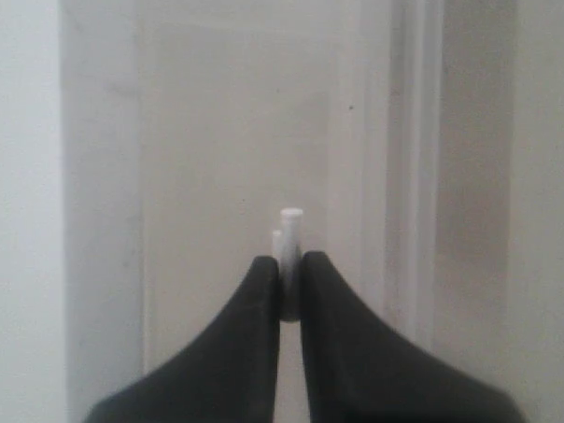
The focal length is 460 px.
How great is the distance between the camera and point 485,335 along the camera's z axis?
16.1cm

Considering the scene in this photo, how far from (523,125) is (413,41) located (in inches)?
1.92

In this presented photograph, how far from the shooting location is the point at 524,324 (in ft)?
0.543

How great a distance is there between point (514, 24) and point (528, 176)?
51mm

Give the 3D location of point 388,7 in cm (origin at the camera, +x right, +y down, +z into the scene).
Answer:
(3.4, -6.5, 14.5)

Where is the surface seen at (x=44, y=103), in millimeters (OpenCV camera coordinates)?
(-65, -30, 126)

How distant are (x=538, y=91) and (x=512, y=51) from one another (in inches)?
0.66

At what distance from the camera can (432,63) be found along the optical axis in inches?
5.84

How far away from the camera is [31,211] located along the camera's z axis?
0.126 meters

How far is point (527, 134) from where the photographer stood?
159mm

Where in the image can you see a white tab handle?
(289, 220)

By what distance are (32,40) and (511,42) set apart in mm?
148

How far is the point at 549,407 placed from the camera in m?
0.170

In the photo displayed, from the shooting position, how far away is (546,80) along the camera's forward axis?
158 mm

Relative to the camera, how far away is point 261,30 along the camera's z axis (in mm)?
136
